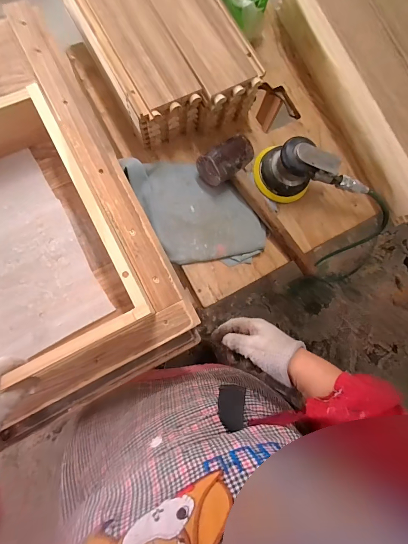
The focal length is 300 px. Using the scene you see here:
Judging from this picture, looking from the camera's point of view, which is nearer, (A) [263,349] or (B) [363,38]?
(A) [263,349]

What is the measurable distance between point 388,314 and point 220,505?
1453 mm

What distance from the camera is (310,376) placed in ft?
1.23

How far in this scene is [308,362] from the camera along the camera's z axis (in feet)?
1.25

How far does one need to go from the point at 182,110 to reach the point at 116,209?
8.10 inches

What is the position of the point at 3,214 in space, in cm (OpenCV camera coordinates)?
(-32.2, -9.2, 48.3)

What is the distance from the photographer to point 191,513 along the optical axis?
0.21m

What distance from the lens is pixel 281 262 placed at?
1.904 feet

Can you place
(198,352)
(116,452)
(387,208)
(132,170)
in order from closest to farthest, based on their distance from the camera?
(116,452), (132,170), (387,208), (198,352)

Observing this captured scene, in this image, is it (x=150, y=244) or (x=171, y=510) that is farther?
(x=150, y=244)

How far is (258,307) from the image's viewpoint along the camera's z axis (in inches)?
51.10

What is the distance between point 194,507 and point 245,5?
0.75 metres

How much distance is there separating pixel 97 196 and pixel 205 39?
0.33 metres

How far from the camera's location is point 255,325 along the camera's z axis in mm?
430

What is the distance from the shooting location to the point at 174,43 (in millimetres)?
509

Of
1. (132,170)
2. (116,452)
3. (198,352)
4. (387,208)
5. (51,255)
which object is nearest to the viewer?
(116,452)

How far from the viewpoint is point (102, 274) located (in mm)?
498

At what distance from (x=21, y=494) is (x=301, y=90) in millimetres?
1525

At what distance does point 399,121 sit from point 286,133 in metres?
0.20

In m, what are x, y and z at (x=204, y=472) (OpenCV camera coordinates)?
(0.000, 0.158, 0.237)

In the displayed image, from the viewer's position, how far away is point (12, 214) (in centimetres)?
48.5

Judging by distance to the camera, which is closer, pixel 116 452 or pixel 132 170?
pixel 116 452

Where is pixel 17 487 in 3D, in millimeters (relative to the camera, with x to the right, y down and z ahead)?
(-670, 771, 1080)
